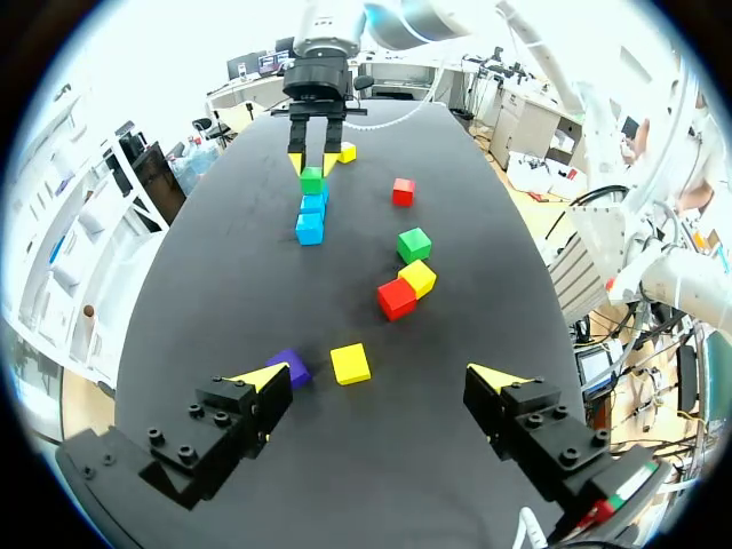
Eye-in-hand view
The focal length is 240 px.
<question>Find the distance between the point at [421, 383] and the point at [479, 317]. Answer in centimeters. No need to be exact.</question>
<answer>Around 10 centimeters.</answer>
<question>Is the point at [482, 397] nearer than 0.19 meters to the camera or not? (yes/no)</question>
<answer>Yes</answer>
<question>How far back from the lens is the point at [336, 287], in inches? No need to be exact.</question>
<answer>It's 11 inches away.</answer>
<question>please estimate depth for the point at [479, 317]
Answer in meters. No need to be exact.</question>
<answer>I'd estimate 0.26 meters.</answer>
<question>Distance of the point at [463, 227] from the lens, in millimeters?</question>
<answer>Estimated at 339 millimeters.</answer>
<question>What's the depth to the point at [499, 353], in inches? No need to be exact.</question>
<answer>Somewhere near 9 inches.</answer>
